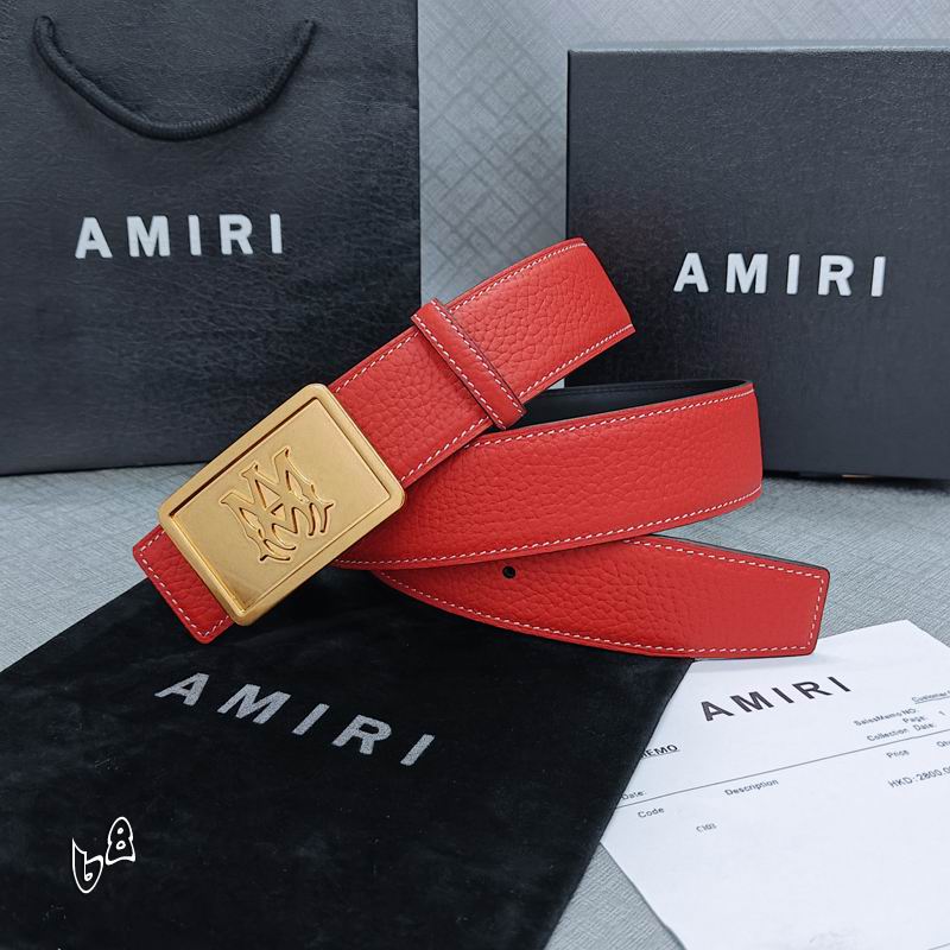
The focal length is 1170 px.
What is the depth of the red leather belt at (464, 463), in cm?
38.2
